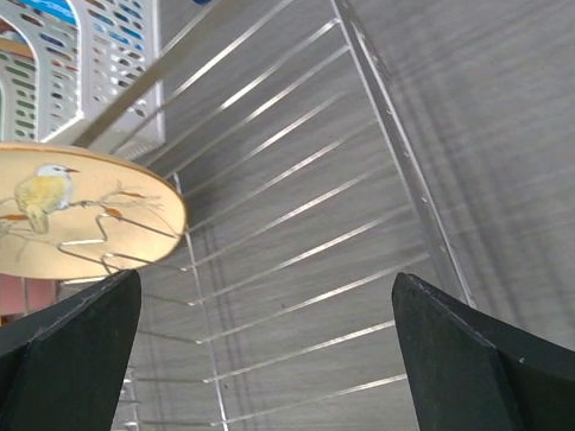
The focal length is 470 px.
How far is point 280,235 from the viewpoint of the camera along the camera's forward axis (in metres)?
0.353

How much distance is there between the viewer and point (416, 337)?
0.412ft

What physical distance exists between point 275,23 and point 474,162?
20.7 cm

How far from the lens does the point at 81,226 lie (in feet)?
1.185

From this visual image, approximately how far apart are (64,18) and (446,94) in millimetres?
349

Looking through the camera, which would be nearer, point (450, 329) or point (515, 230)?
point (450, 329)

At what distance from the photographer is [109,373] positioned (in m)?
0.120

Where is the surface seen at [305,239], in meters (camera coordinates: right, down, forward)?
(0.013, 0.017, 0.339)

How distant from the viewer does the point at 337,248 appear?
0.322 meters

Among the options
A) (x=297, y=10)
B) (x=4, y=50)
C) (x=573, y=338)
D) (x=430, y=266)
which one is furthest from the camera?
(x=4, y=50)

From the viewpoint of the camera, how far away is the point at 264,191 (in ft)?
1.209

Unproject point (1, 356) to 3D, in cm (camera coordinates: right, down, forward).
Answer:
(-4.8, 2.4, 7.5)

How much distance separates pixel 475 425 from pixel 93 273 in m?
0.386

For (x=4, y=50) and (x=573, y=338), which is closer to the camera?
(x=573, y=338)

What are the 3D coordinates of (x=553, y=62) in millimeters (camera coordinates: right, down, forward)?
(144, -83, 258)

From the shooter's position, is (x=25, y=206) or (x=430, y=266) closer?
(x=430, y=266)

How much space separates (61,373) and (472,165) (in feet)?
0.810

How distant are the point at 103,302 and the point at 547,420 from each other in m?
0.098

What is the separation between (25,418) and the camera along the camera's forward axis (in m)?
0.079

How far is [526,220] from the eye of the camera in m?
0.254

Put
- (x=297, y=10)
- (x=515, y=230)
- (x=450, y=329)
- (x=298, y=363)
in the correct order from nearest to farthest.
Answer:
1. (x=450, y=329)
2. (x=515, y=230)
3. (x=298, y=363)
4. (x=297, y=10)

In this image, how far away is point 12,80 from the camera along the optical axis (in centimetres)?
50.6

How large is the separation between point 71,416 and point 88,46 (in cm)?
39.1
